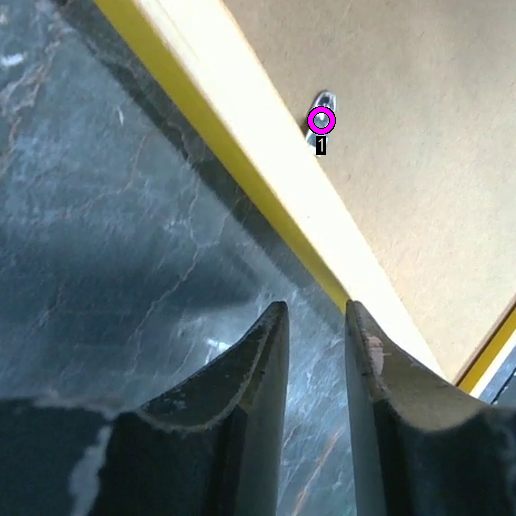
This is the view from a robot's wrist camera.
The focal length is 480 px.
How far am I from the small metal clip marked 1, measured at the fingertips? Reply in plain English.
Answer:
Roughly 5.7 cm.
